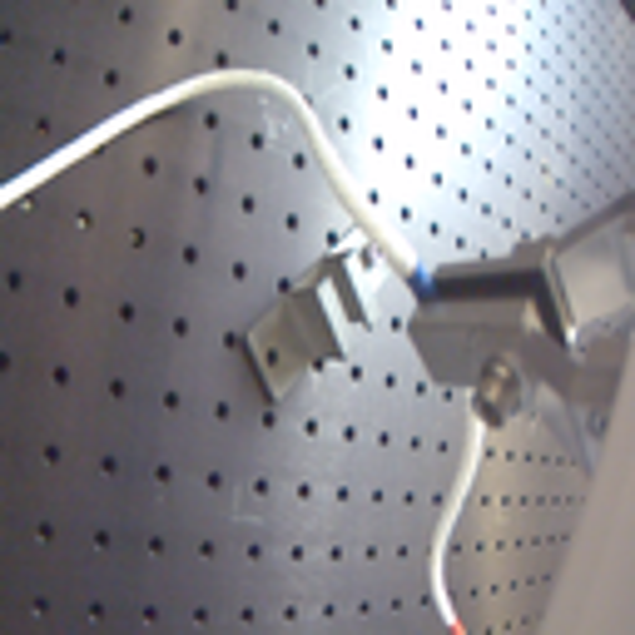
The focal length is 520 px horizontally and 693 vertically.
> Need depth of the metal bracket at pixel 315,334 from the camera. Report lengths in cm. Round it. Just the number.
25
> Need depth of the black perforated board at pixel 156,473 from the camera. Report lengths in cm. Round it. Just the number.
23
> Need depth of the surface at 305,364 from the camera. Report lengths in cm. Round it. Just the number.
25
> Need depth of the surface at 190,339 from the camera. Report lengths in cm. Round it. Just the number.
23
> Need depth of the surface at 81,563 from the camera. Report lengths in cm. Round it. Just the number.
19
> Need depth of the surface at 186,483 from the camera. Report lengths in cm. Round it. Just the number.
22
